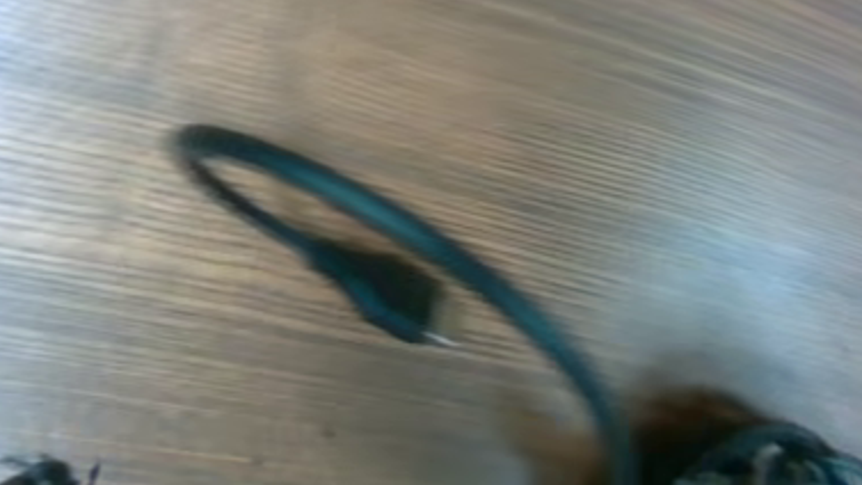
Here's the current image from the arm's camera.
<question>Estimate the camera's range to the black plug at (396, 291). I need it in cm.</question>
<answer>Looks like 23.0 cm.</answer>
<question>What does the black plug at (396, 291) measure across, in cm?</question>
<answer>2.3 cm, roughly.</answer>
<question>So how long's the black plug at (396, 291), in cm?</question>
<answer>Around 4.7 cm, longest side.</answer>
